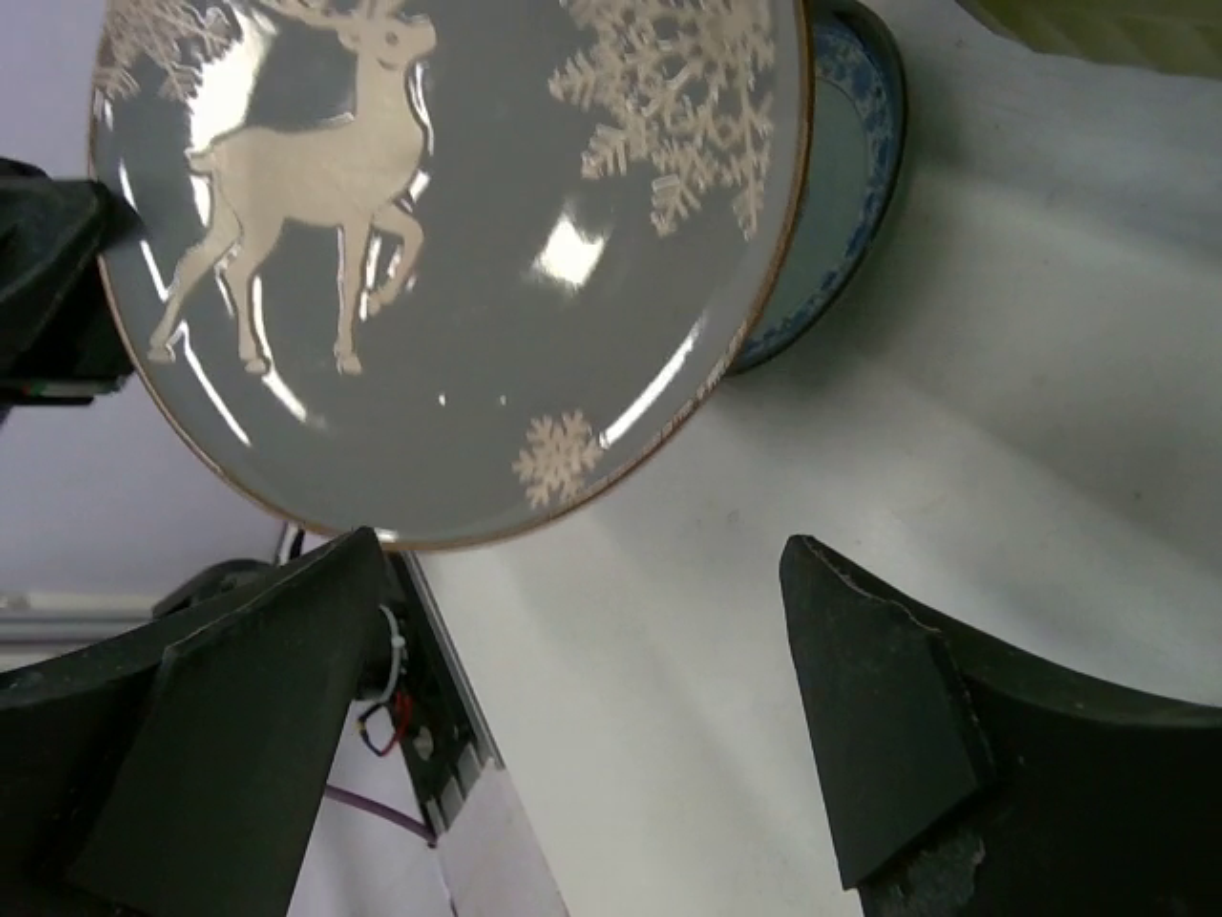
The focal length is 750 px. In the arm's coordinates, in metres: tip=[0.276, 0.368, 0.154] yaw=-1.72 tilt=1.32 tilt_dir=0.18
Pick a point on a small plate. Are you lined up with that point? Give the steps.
Small plate: pixel (461, 247)
Spot straight below the gripper: (928, 598)
Gap right in the image ≈ -0.040 m
Gap up in the image ≈ 0.084 m
Image right, in the arm's axes = (cos(yaw), sin(yaw)) = (cos(-1.72), sin(-1.72)) = (-0.149, -0.989)
Image up, in the arm's axes = (-sin(yaw), cos(yaw)) = (0.989, -0.149)
Move = gap right × image right + gap up × image up = -0.040 × (-0.149, -0.989) + 0.084 × (0.989, -0.149) = (0.089, 0.027) m
Target = tip + move = (0.276, 0.368) + (0.089, 0.027) = (0.365, 0.395) m
Length of the move = √(0.089² + 0.027²) = 0.093 m
Lined up (within 0.02 m)? 0.093 ≥ 0.02, so no
